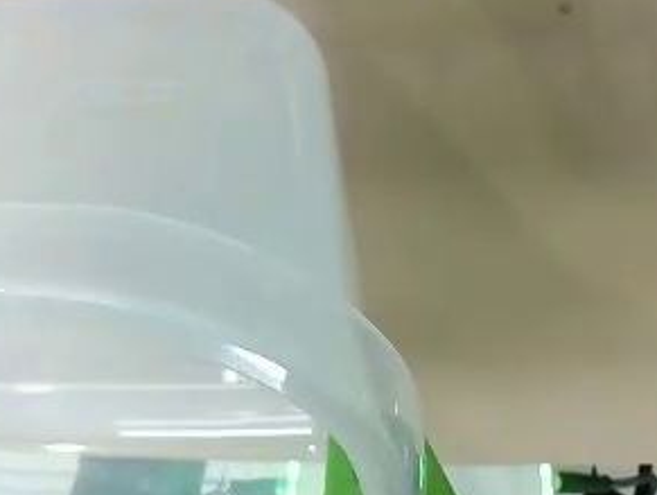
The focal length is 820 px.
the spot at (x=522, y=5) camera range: 0.162 metres
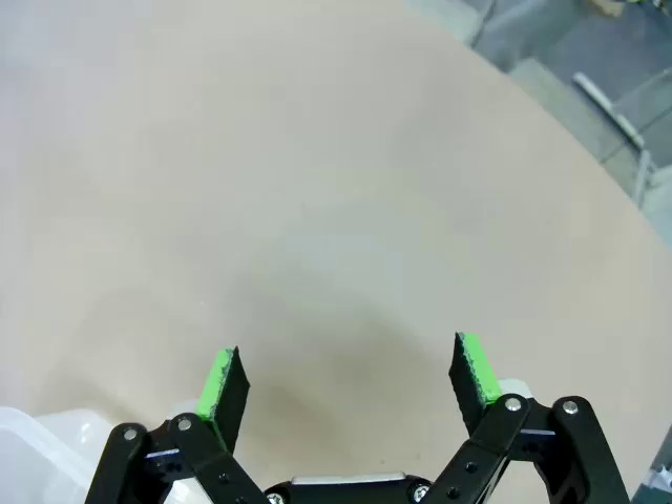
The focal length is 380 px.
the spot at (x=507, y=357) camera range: 0.261 metres
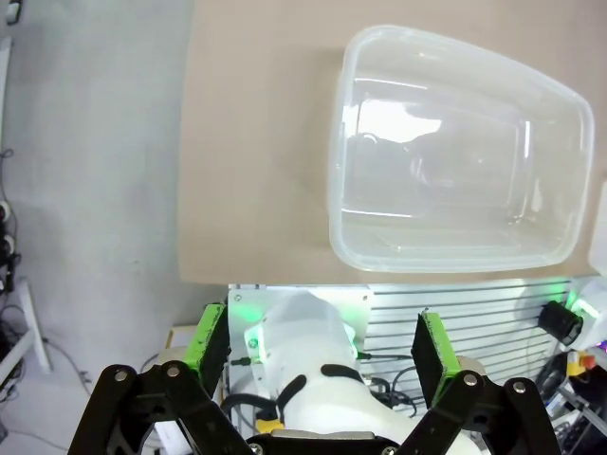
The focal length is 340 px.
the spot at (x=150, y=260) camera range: 1.272 metres
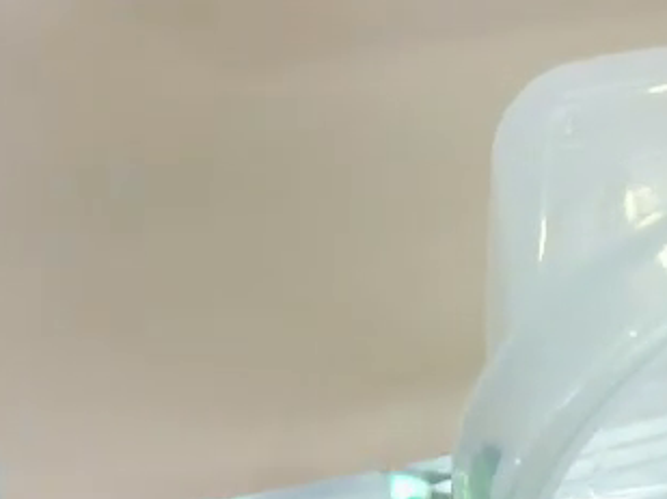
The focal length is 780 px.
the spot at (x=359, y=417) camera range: 0.419 metres
